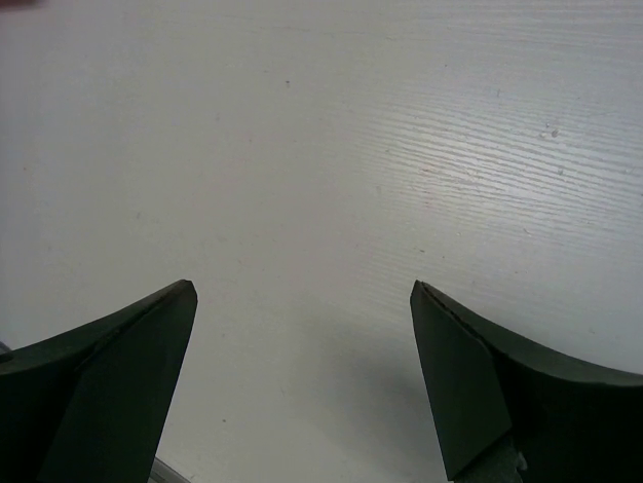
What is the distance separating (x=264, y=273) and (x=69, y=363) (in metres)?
0.238

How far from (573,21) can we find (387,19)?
0.367 feet

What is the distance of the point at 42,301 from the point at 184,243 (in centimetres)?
22.1

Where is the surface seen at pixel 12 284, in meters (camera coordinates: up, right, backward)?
(-0.050, -0.364, -0.467)

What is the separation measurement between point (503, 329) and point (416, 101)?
202 mm

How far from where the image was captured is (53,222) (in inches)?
17.13

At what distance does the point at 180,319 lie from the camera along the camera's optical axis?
0.440 feet

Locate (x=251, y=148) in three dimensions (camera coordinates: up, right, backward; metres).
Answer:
(0.074, -0.056, -0.322)

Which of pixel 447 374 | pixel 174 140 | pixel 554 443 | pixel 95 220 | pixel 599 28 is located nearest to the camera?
pixel 554 443

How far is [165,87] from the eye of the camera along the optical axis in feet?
1.200

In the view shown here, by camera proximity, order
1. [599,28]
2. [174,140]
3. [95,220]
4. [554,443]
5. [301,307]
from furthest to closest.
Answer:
[95,220] > [174,140] > [301,307] > [599,28] > [554,443]

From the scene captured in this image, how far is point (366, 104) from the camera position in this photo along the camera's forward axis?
0.919 ft

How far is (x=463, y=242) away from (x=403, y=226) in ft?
0.130

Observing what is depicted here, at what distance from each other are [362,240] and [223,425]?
0.192 m

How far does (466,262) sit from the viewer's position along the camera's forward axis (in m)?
0.248

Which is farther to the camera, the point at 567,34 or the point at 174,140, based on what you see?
the point at 174,140

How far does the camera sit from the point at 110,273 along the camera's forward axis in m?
0.392

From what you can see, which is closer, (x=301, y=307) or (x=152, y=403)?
(x=152, y=403)

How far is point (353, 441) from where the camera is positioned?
27.6 centimetres

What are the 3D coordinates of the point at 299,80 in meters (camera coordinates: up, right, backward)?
(0.121, -0.017, -0.304)

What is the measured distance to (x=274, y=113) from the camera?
31.3cm

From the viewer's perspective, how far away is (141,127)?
14.90 inches
